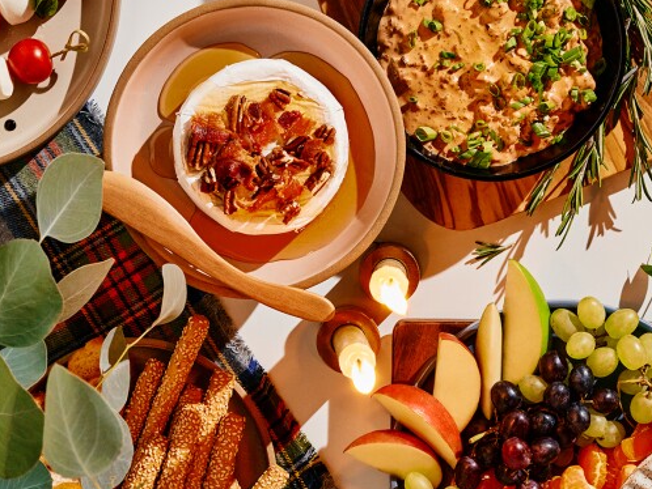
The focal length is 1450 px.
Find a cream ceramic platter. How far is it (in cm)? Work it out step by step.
Position in the image: (269, 42)
Opposite edges: (143, 45), (381, 228)
Apparent size = √((381 − 143)² + (228 − 45)²) = 300 px
Real size ≈ 20.7 cm
Depth = focal length × real size / apparent size = 1450 × 20.7 / 300 = 100.0 cm
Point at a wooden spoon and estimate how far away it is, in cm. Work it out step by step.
Position in the image: (195, 250)
Opposite edges: (104, 187), (324, 320)
Apparent size = √((324 − 104)² + (320 − 187)²) = 257 px
Real size ≈ 16.3 cm
Depth = focal length × real size / apparent size = 1450 × 16.3 / 257 = 92.0 cm
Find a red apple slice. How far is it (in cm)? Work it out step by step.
Position in the image: (397, 454)
Opposite edges: (352, 442), (441, 468)
Apparent size = √((441 − 352)² + (468 − 442)²) = 93 px
Real size ≈ 6.3 cm
Depth = focal length × real size / apparent size = 1450 × 6.3 / 93 = 98.2 cm
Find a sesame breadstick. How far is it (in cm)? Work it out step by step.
Position in the image: (174, 377)
Opposite edges: (142, 443), (200, 315)
Apparent size = √((200 − 142)² + (443 − 315)²) = 141 px
Real size ≈ 9.8 cm
Depth = focal length × real size / apparent size = 1450 × 9.8 / 141 = 100.8 cm
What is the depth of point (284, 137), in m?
0.986
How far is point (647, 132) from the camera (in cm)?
103.5
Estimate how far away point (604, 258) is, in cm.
106.7
